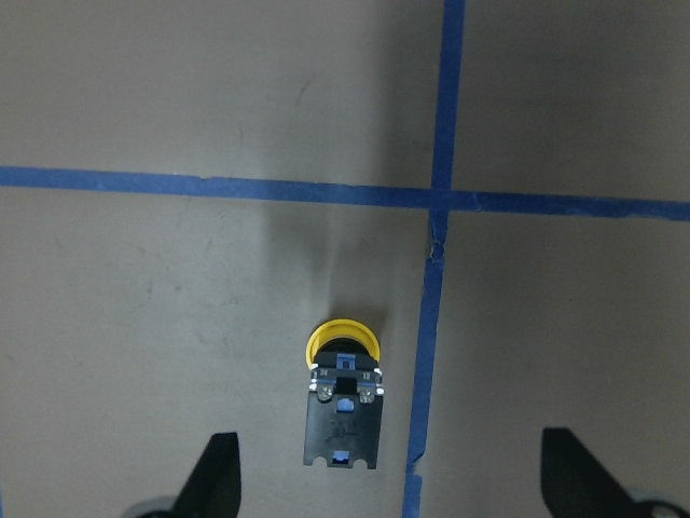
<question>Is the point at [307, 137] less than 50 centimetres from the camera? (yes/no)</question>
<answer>yes</answer>
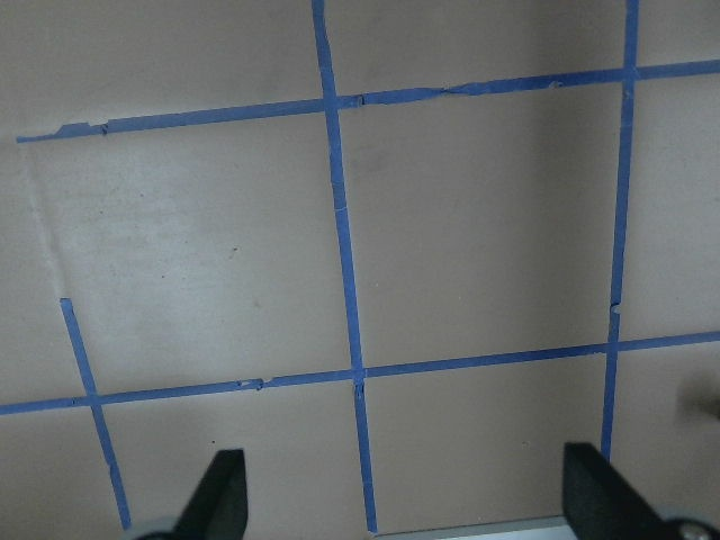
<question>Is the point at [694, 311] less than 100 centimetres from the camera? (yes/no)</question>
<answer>yes</answer>
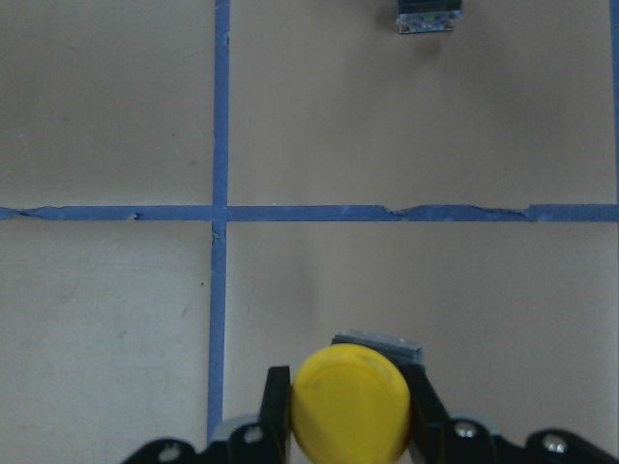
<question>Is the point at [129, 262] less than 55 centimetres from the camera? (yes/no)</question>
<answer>yes</answer>
